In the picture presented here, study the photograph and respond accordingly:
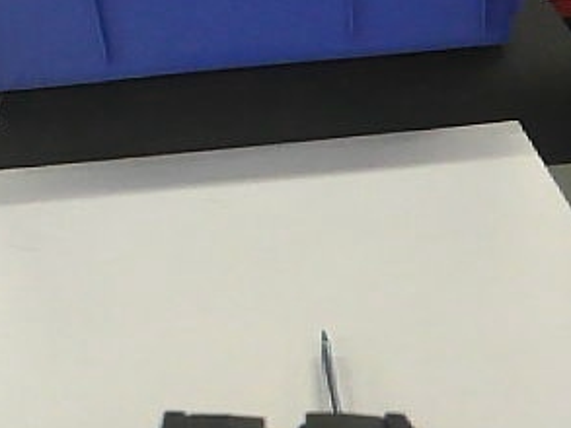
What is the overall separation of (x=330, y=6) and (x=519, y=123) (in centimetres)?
16.7

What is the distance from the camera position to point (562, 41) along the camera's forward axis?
0.77 metres

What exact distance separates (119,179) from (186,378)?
25.9 cm

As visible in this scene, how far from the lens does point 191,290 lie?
55.8cm

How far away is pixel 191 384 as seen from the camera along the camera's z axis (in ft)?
1.56

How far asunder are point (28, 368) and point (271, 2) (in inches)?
14.05

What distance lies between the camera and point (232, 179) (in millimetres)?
686

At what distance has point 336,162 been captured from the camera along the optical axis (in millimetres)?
693

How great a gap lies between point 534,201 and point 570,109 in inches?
6.02

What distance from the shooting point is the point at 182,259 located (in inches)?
23.30

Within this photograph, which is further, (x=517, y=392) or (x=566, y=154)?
(x=566, y=154)

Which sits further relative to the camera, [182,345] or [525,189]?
[525,189]

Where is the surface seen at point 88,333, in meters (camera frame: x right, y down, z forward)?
(-0.107, 0.065, 0.527)

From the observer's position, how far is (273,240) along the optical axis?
1.967 feet

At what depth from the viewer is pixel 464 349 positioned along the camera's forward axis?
1.560ft

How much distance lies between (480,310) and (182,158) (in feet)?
0.98

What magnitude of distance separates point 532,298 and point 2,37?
46.1cm

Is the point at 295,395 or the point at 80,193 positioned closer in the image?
the point at 295,395

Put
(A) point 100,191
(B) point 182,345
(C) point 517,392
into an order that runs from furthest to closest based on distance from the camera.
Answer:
(A) point 100,191
(B) point 182,345
(C) point 517,392

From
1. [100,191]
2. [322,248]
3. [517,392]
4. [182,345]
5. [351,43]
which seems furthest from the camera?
[351,43]

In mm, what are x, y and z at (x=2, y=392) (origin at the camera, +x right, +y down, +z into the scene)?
(-141, 89, 486)

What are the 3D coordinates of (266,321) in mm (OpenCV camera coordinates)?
(-10, 58, 518)

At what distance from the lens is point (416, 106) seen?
0.73 metres
